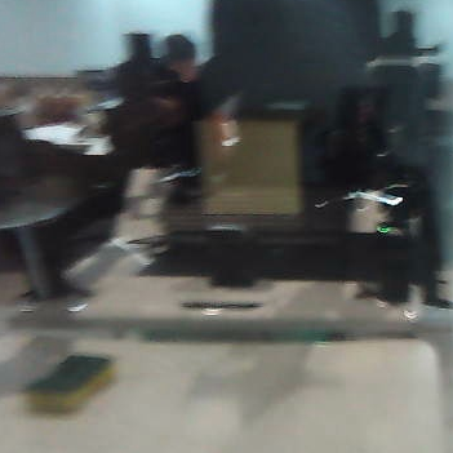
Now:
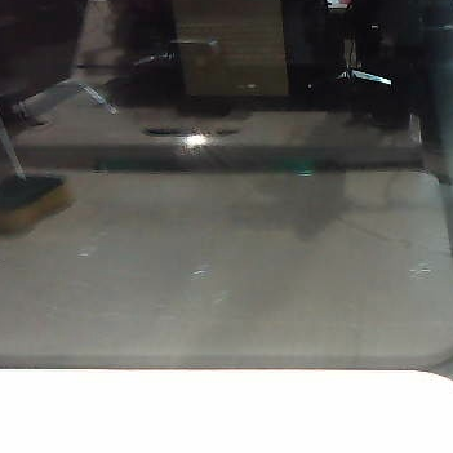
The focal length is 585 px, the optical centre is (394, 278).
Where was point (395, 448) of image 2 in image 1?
out of view
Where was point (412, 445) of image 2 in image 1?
out of view
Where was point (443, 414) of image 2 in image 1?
out of view
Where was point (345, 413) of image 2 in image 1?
out of view
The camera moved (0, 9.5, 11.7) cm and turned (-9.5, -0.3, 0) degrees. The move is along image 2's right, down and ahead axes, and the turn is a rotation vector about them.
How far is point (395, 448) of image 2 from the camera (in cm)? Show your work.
Match in image 1: out of view, so can't triangulate
Depth: about 37.0 cm
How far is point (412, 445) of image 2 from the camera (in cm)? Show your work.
Match in image 1: out of view, so can't triangulate
Depth: about 37.2 cm
